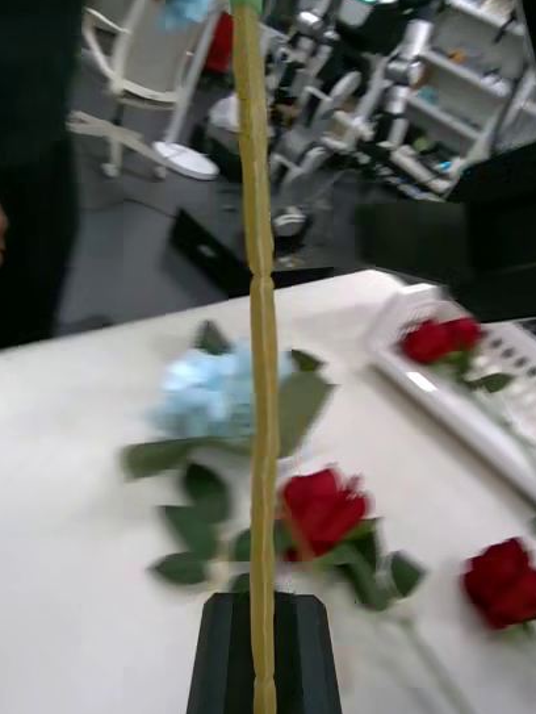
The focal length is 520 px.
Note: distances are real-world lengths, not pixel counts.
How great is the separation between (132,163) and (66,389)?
9.934 ft

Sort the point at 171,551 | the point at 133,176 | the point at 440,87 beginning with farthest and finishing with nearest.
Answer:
the point at 440,87, the point at 133,176, the point at 171,551

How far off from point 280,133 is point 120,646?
241.9 cm

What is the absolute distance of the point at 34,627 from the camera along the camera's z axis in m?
0.315

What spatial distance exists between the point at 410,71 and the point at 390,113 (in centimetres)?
17.2

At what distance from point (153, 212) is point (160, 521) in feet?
8.380

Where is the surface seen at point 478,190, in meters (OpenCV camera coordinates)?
(0.079, -0.063, 0.192)

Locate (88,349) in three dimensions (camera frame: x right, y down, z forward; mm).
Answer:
(-185, -9, 532)

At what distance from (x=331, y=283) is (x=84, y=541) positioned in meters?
0.706

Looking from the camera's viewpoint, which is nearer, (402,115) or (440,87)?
(402,115)

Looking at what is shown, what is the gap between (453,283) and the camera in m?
0.207

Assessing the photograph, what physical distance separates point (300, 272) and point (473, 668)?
2223 millimetres

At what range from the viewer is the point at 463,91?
17.724 ft

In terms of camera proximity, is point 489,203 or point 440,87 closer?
point 489,203

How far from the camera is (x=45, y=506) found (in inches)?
14.90

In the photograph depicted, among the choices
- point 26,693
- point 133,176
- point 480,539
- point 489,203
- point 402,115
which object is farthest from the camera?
point 133,176

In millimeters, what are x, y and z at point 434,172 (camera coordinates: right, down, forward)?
(1038, -1153, 3193)

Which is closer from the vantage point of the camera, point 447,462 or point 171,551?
point 171,551

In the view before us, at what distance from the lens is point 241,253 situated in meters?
2.362

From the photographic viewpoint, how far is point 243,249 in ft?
7.903

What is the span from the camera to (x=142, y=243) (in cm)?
242.1

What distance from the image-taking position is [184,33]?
2687 millimetres

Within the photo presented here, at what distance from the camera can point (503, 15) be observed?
4.987 m
